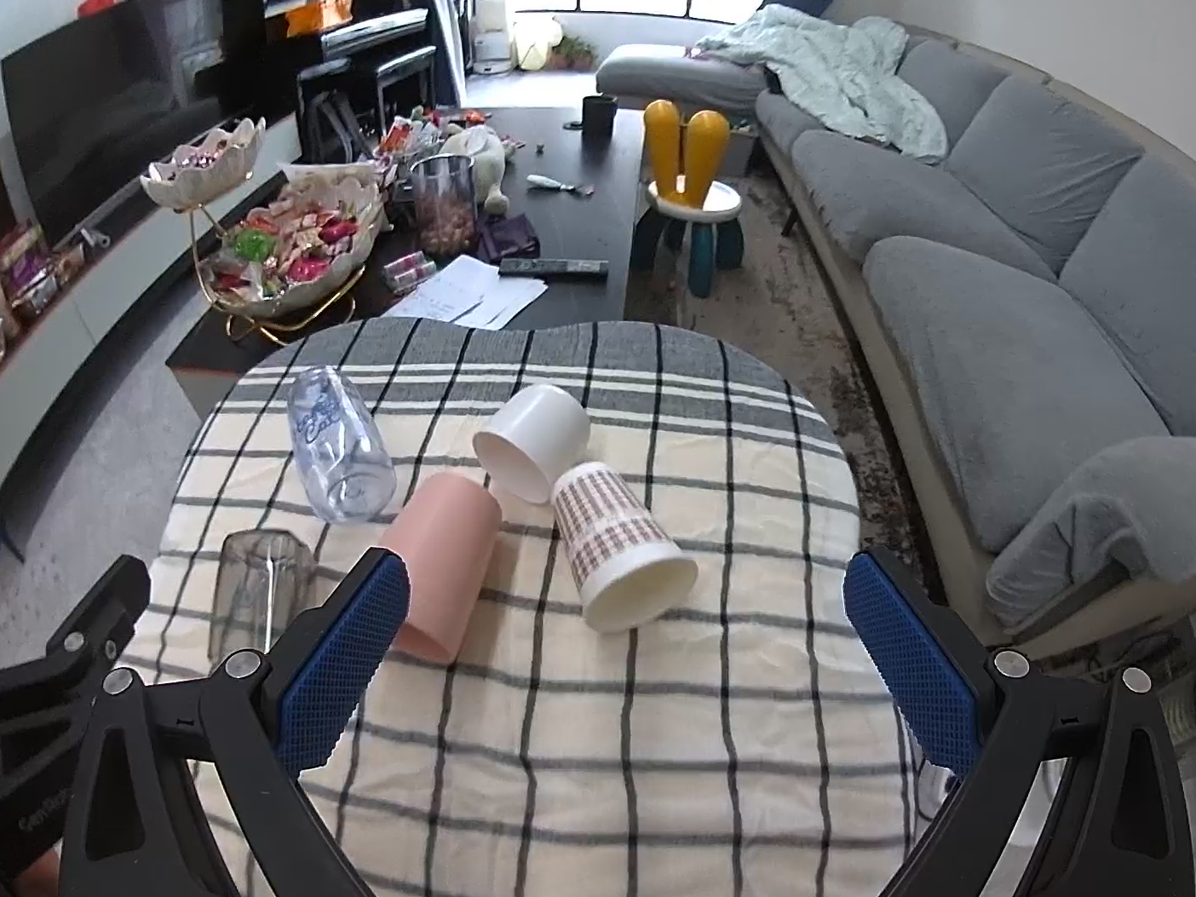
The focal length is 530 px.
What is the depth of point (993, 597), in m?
0.50
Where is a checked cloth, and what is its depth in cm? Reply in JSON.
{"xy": [715, 763], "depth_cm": 25.0}
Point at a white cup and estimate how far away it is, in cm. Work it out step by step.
Position in the image: (535, 436)
Opposite edges: (496, 411), (570, 467)
Apparent size = √((570 − 496)² + (467 − 411)²) = 93 px
Physical size ≈ 6.1 cm
Depth = focal length × physical size / apparent size = 530 × 6.1 / 93 = 34.8 cm
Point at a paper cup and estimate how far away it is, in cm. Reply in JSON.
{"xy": [629, 571], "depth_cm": 26.8}
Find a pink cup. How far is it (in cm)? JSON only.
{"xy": [445, 529], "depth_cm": 28.7}
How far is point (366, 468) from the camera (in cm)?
31.6
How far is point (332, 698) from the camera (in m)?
0.07
